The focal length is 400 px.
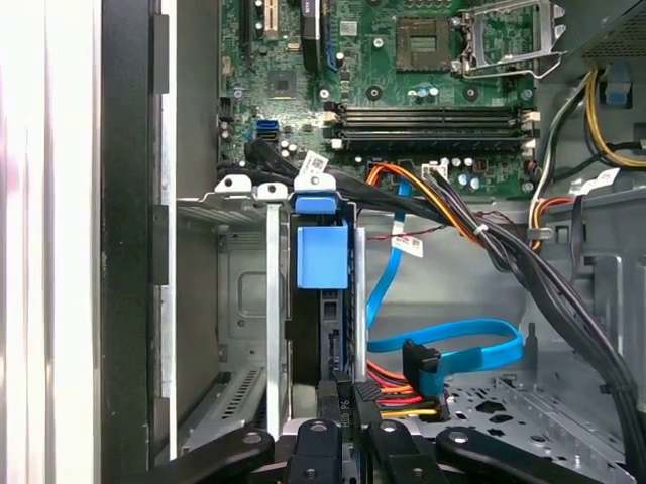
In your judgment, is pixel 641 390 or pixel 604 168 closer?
pixel 641 390

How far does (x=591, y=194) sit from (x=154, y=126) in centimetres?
24.2

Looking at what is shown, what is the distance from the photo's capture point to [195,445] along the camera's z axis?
182mm

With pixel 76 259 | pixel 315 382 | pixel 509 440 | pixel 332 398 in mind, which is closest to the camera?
pixel 332 398

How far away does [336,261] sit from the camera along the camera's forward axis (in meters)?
0.17

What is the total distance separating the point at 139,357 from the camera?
0.15 meters

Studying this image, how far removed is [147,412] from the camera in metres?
0.15

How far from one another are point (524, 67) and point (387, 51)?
104 mm

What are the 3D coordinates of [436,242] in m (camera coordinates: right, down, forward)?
(0.094, -0.003, 0.325)

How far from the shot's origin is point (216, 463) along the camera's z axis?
0.328 ft

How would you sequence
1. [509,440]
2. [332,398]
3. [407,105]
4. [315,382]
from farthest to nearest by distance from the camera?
1. [407,105]
2. [509,440]
3. [315,382]
4. [332,398]

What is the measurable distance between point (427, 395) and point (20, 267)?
338mm

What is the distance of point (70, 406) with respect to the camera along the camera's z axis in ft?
1.07

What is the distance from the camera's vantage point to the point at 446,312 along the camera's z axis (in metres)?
0.32

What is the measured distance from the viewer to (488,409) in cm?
27.0

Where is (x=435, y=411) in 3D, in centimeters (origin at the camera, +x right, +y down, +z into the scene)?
(4.9, 7.0, 16.9)

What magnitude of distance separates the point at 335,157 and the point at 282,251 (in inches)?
6.02

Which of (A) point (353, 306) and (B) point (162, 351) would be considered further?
(A) point (353, 306)

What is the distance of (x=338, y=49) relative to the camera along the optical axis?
1.015ft

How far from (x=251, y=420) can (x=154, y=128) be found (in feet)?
0.50

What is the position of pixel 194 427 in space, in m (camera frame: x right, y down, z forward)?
(-0.066, 0.095, 0.209)

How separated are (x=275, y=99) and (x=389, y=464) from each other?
276 millimetres

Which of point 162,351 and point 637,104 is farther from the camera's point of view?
point 637,104
